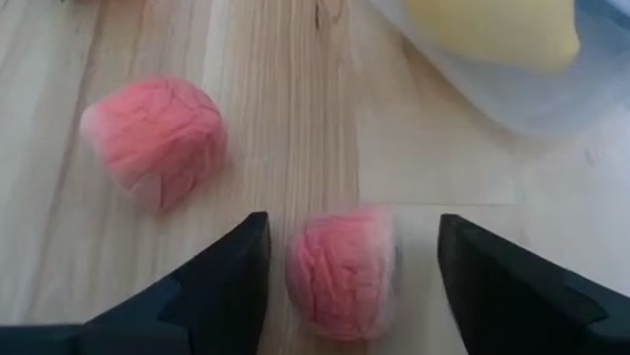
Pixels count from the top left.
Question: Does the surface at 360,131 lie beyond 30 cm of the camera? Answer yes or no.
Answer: no

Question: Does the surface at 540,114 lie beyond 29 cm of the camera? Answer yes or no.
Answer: no

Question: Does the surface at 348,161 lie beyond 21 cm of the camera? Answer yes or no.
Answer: no

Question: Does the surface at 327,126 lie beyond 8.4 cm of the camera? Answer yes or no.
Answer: yes

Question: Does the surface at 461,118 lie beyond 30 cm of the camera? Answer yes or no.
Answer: no

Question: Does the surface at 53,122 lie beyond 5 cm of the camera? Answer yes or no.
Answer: yes

